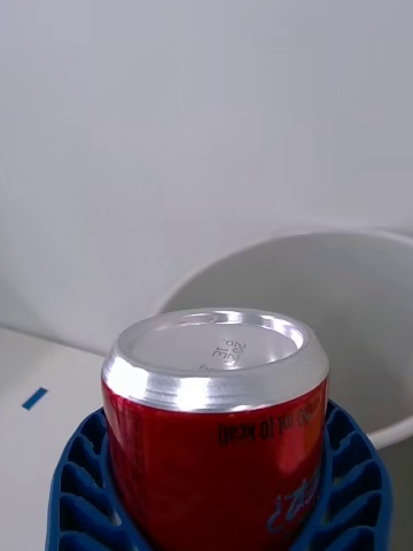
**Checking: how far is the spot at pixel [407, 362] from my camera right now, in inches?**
13.6 in

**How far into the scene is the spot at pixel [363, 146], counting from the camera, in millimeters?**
314 mm

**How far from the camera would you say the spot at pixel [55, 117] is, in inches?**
17.8 in

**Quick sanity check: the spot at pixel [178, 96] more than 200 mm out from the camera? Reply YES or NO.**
YES

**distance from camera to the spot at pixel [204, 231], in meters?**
0.432 m

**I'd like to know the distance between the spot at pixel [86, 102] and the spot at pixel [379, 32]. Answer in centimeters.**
26.9 cm

